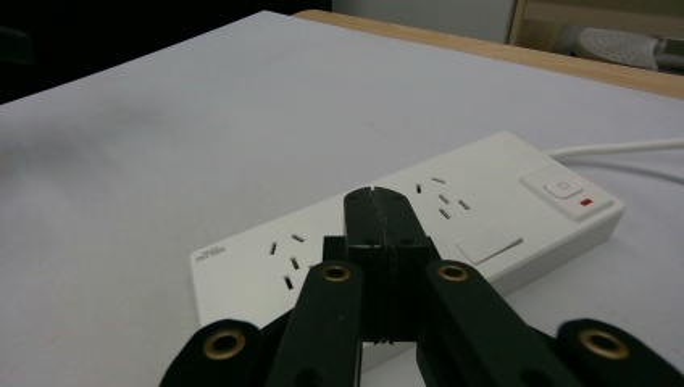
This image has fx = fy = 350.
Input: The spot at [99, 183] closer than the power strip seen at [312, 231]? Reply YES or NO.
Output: NO.
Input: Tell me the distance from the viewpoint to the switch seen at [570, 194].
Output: 18.3 centimeters.
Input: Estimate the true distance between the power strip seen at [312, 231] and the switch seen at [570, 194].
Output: 13.7 centimeters.
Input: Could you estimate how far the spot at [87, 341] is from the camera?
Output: 17.6 centimeters.
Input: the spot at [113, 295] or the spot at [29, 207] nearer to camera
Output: The spot at [113, 295].
